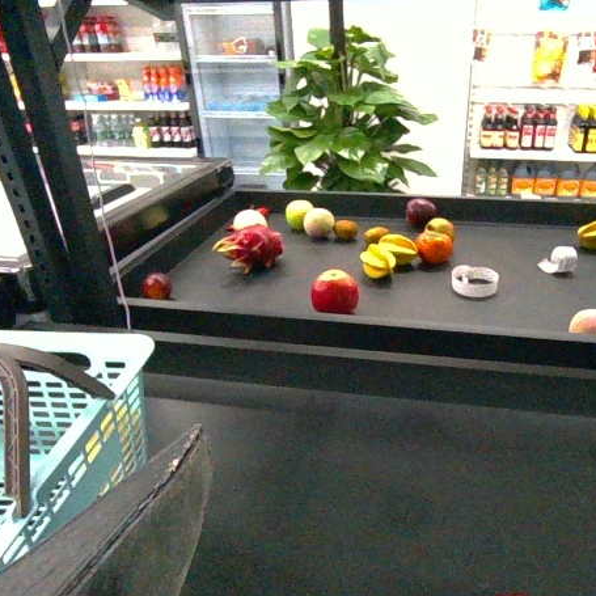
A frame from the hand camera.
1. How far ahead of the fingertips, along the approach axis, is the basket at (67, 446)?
Approx. 0.242 metres.
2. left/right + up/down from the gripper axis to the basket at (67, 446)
0.259 metres to the left and 0.235 metres down.
